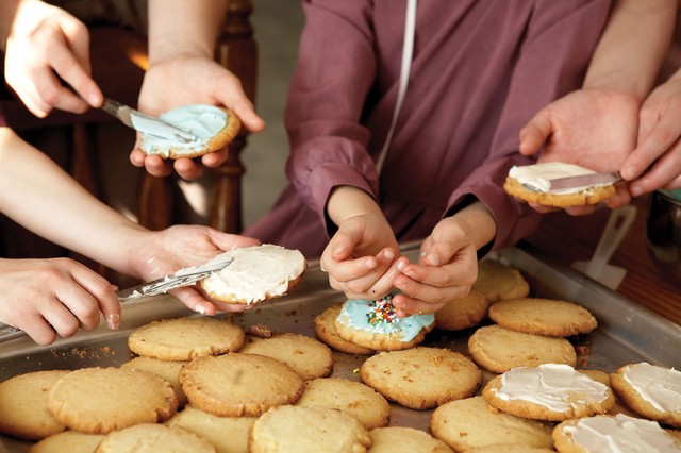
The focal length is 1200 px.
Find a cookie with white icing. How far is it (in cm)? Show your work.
Pixel: (548, 393)
Edge pixels: (483, 389), (614, 397)
Apparent span = √((614 − 483)² + (397 − 389)²) = 131 px
Physical span ≈ 8.9 cm
Distance = focal length × physical span ÷ apparent span = 1200 × 8.9 ÷ 131 = 81.5 cm
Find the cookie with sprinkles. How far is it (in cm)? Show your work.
Pixel: (381, 324)
Edge pixels: (335, 319), (431, 330)
Apparent span = √((431 − 335)² + (330 − 319)²) = 97 px
Physical span ≈ 7.2 cm
Distance = focal length × physical span ÷ apparent span = 1200 × 7.2 ÷ 97 = 89.1 cm
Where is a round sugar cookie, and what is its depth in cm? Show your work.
Pixel: (110, 399)
Edge pixels: (47, 401), (177, 398)
Apparent span = √((177 − 47)² + (401 − 398)²) = 130 px
Physical span ≈ 8.4 cm
Distance = focal length × physical span ÷ apparent span = 1200 × 8.4 ÷ 130 = 77.5 cm
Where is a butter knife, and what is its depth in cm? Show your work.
Pixel: (575, 182)
Edge pixels: (522, 186), (620, 175)
Apparent span = √((620 − 522)² + (186 − 175)²) = 99 px
Physical span ≈ 7.8 cm
Distance = focal length × physical span ÷ apparent span = 1200 × 7.8 ÷ 99 = 94.5 cm
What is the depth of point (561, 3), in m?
1.03
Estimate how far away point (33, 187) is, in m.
0.94
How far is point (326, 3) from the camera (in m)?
1.08
